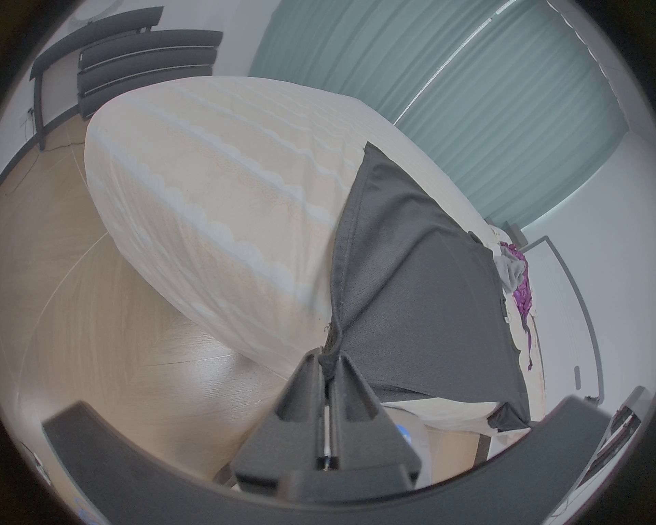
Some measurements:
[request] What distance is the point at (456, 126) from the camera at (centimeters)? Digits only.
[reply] 104.1
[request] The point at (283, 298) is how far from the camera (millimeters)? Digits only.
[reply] 136
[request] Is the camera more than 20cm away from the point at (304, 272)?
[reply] no
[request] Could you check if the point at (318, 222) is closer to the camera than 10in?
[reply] yes
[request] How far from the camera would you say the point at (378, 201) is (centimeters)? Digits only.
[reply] 21.7
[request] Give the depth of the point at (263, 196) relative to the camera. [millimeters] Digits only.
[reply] 149
